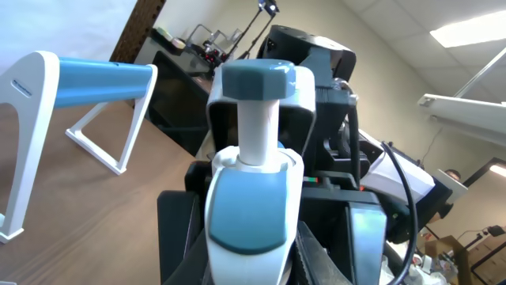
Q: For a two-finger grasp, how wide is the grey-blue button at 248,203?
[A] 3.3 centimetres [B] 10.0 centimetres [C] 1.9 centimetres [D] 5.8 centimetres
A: [C]
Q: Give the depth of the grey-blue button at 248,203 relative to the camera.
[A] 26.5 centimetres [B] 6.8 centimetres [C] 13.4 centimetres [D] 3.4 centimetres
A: [B]
